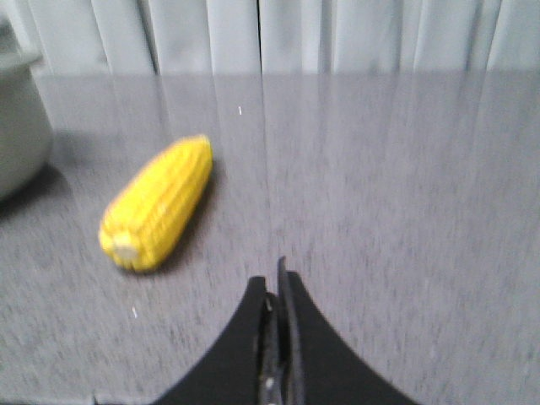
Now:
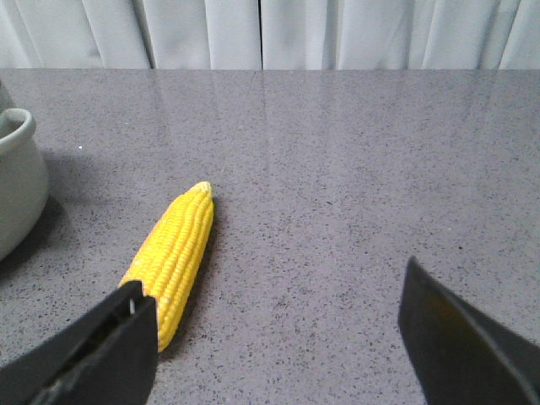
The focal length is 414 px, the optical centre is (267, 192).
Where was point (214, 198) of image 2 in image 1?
[213, 156]
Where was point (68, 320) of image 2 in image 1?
[65, 246]
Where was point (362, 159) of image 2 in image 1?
[357, 130]
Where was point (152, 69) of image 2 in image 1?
[156, 75]
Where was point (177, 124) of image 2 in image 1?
[178, 109]
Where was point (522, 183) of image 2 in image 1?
[513, 144]
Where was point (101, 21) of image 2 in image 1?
[109, 26]
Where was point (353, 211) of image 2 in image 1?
[349, 165]
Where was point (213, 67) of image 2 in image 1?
[214, 70]
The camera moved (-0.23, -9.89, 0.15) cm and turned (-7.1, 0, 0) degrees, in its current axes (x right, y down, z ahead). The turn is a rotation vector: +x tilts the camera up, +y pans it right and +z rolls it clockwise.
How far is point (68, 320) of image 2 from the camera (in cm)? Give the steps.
Same point in image 1: (65, 246)
Lens distortion: small
With the camera's turn undone = (65, 246) rotated by (7.1, 0, 0) degrees = (67, 194)
Disparity in y = 194 - 320 = -126 px
Pixels from centre = 194 - 192 = 2 px
Depth = (focal length × move down - pixels from centre × move ahead) / disparity = (414 × (-9.89) - 2 × 0.15) / (-126) = (-4094.46 - 0.3) / (-126) = -4094.76 / (-126) = 32.5 cm
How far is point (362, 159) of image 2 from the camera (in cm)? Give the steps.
Same point in image 1: (357, 130)
Lens distortion: small
With the camera's turn undone = (357, 130) rotated by (7.1, 0, 0) degrees = (359, 76)
Disparity in y = 76 - 159 = -83 px
Pixels from centre = 76 - 192 = -116 px
Depth = (focal length × move down - pixels from centre × move ahead) / disparity = (414 × (-9.89) - (-116) × 0.15) / (-83) = (-4094.46 - (-17.4)) / (-83) = -4077.06 / (-83) = 49.1 cm
